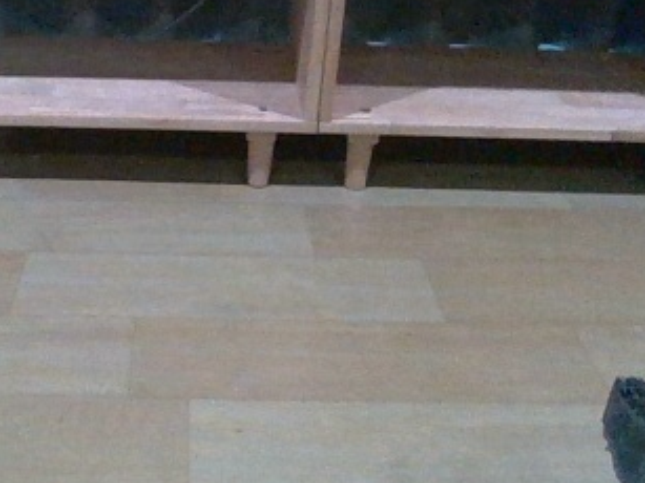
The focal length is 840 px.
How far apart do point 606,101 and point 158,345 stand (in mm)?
778

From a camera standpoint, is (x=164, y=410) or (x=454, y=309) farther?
(x=454, y=309)

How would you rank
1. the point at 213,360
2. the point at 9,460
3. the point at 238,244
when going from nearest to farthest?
the point at 9,460 < the point at 213,360 < the point at 238,244

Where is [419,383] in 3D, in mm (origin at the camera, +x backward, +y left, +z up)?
(-877, -95, -144)

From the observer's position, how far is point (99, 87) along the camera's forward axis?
1174 millimetres

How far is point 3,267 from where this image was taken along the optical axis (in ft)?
3.13

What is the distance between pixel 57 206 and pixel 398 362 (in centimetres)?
49.4

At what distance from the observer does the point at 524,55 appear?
1.42 meters

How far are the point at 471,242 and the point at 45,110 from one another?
58.7cm

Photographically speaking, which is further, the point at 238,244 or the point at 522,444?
the point at 238,244

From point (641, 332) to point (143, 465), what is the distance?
0.57 m

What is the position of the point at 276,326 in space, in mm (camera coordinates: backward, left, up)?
(-922, 52, -93)

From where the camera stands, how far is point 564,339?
961mm

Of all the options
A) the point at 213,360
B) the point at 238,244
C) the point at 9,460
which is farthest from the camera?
the point at 238,244

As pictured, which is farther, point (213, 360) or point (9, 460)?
point (213, 360)

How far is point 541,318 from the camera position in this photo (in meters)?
0.99

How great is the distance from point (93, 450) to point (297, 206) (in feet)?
1.61

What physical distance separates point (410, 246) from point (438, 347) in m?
0.19

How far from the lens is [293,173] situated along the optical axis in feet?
3.98

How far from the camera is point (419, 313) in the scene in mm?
969

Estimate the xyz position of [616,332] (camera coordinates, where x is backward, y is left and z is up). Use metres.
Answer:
(-0.978, -0.319, -0.100)

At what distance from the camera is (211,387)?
0.83 meters

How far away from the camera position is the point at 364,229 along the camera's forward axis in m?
1.10
